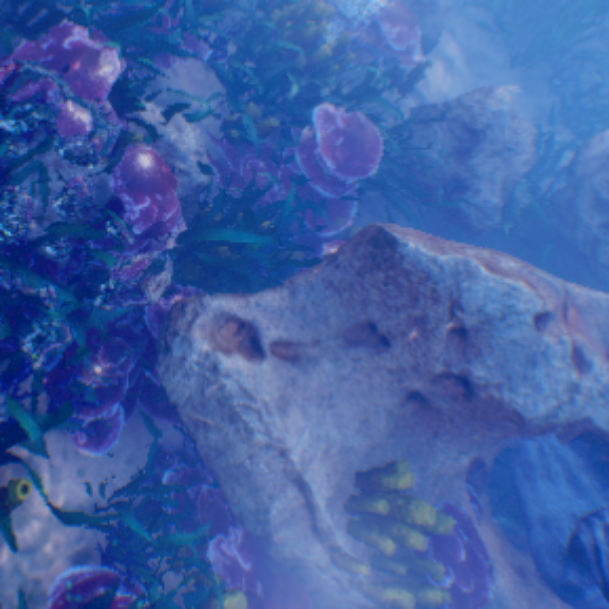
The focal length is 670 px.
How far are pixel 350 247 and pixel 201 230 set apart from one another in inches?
55.1

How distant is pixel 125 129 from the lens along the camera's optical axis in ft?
20.2

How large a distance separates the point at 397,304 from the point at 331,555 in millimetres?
2126

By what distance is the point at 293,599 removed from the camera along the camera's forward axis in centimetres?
621

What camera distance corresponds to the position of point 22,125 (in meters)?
5.18

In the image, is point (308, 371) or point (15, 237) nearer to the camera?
point (15, 237)

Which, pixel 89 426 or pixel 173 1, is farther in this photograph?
pixel 173 1

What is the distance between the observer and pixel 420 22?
11100 millimetres

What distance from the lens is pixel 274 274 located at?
765 cm

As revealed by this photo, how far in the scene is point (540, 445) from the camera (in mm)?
7976

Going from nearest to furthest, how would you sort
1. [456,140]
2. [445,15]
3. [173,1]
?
[173,1], [456,140], [445,15]

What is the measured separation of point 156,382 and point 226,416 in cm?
78

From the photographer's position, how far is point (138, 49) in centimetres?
705

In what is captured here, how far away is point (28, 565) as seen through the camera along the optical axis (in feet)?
16.2

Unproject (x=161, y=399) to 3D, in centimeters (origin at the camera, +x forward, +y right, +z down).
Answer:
(619, -133, 85)

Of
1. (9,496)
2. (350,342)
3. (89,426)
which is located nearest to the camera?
(9,496)

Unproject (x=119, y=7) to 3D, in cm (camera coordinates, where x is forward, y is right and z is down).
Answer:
(629, -186, -301)

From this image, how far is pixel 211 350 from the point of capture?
219 inches

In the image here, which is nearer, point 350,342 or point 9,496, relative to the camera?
point 9,496

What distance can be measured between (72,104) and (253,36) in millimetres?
3597

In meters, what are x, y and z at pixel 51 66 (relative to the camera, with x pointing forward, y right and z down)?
(5.14, -2.09, -1.98)

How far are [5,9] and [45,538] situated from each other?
4.64m

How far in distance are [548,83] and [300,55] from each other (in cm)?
622
